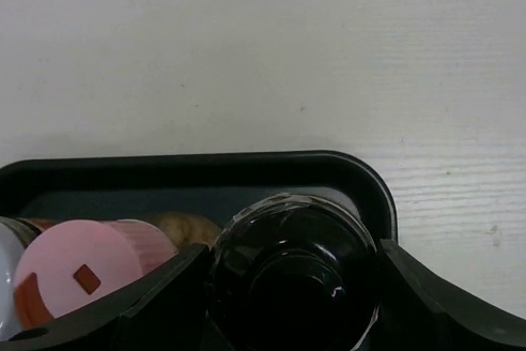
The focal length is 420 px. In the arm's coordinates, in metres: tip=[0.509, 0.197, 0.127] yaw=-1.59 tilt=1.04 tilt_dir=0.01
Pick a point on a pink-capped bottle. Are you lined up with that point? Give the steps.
Pink-capped bottle: pixel (76, 270)
Spot straight below the gripper: (293, 252)
Offset right in the picture ≈ -0.073 m
Offset up in the picture ≈ -0.005 m
Picture right, in the arm's axes = (cos(yaw), sin(yaw)) = (cos(-1.59), sin(-1.59)) = (-0.019, -1.000)
Picture up, in the arm's axes = (-sin(yaw), cos(yaw)) = (1.000, -0.019)
Move = offset right · picture right + offset up · picture up = -0.073 · (-0.019, -1.000) + (-0.005) · (1.000, -0.019) = (-0.004, 0.073) m
Goal = tip + move = (0.509, 0.197) + (-0.004, 0.073) = (0.505, 0.270) m
Length of the move = √((-0.004)² + 0.073²) = 0.073 m
Lined up (within 0.02 m)? 0.073 ≥ 0.02, so no
